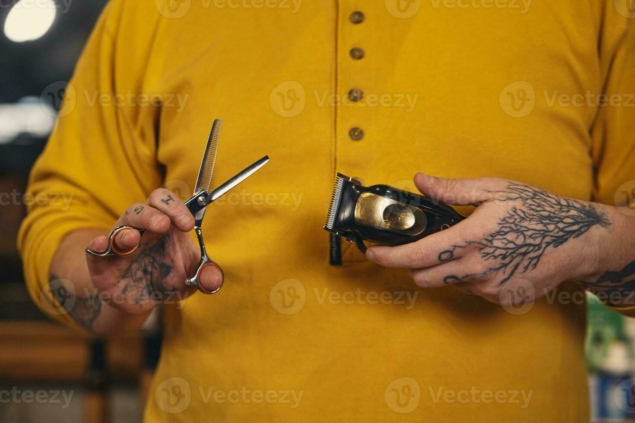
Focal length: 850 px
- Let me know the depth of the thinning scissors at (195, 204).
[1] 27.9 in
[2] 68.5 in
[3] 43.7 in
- [1] 27.9 in
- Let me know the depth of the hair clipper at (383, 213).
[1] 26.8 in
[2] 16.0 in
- [1] 26.8 in
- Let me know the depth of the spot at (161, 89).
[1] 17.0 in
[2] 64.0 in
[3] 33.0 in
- [3] 33.0 in
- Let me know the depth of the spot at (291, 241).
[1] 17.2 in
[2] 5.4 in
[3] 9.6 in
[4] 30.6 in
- [4] 30.6 in
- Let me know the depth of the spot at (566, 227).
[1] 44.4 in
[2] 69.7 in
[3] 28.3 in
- [3] 28.3 in
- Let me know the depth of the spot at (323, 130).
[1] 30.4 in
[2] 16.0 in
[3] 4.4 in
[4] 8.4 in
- [1] 30.4 in
